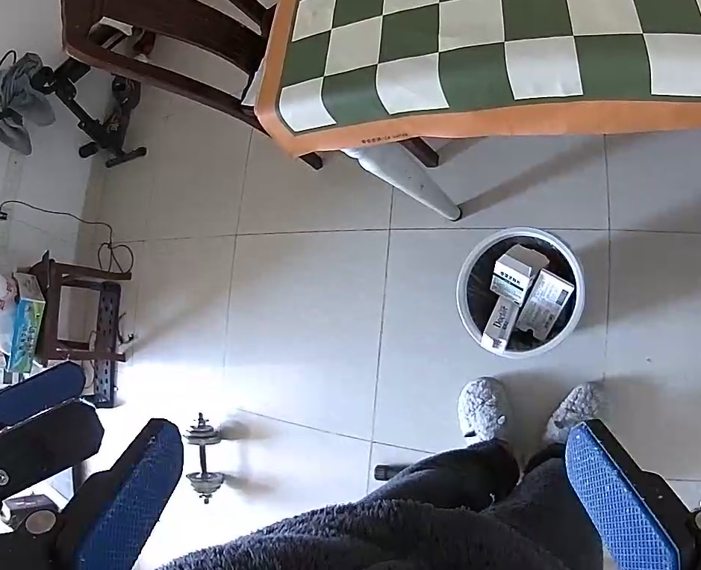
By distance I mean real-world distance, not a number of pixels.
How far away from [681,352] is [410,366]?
2.322 ft

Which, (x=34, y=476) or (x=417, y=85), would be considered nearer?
(x=34, y=476)

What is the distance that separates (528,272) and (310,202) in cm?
80.1

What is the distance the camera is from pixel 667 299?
0.901m

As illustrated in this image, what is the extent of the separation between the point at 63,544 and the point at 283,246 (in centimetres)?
142.8

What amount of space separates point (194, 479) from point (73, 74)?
73.66 inches

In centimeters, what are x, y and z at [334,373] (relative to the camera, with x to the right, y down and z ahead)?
(-4.9, 25.9, 132.5)

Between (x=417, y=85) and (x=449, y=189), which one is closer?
(x=417, y=85)

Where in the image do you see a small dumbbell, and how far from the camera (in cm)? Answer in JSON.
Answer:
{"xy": [204, 483], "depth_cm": 142.4}

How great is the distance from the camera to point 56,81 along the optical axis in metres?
1.653

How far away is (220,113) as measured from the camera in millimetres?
1734

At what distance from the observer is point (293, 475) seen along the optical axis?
1.358m

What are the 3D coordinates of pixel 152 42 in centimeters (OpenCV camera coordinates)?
(-114.0, -137.9, 218.5)

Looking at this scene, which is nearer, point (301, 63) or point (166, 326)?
point (301, 63)

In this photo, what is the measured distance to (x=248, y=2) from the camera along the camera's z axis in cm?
104.6

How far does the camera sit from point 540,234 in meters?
0.827

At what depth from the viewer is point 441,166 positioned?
1233 millimetres

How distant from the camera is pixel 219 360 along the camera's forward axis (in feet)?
5.122
